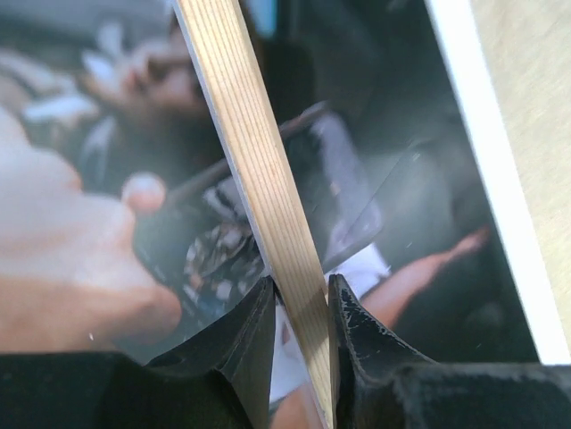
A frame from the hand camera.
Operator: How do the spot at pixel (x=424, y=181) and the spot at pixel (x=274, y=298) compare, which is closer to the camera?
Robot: The spot at pixel (x=274, y=298) is in front.
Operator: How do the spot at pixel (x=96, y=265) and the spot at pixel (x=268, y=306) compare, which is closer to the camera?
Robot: The spot at pixel (x=268, y=306) is in front.
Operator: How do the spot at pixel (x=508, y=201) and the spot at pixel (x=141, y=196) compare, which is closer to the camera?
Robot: The spot at pixel (x=141, y=196) is in front.
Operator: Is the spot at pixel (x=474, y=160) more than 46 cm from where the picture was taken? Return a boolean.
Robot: False
